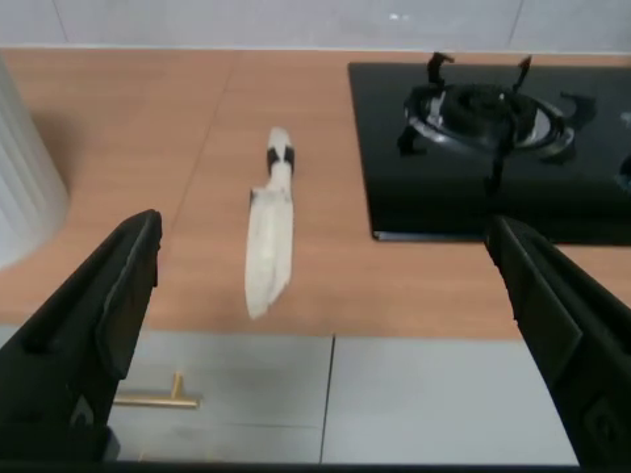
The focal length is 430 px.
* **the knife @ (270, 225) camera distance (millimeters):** 369
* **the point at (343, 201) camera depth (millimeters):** 418
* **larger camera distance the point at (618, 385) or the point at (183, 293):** point at (183, 293)
